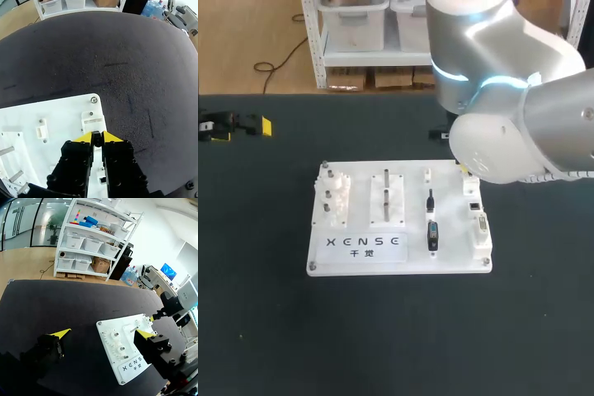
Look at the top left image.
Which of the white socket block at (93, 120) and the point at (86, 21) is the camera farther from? point at (86, 21)
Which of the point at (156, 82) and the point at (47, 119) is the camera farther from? point at (156, 82)
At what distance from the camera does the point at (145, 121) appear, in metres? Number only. 0.156
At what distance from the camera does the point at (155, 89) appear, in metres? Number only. 0.167
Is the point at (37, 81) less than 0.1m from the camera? No
